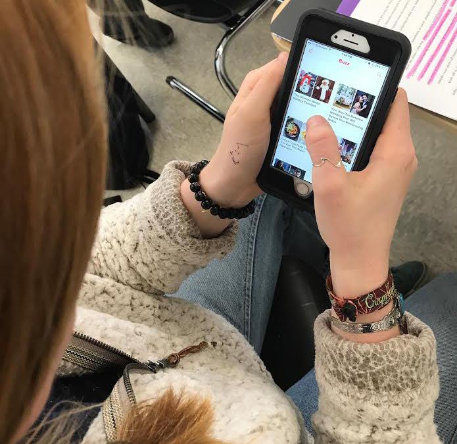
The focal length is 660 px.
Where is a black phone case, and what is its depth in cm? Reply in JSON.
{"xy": [379, 106], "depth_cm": 51.8}
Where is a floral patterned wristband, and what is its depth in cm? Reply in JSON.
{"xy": [361, 300], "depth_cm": 49.8}
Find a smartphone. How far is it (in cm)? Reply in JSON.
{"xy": [332, 91], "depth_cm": 53.7}
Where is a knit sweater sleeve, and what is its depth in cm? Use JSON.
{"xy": [154, 237], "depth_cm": 56.8}
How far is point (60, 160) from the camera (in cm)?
33.7
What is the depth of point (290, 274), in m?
0.707
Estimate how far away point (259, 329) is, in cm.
68.9
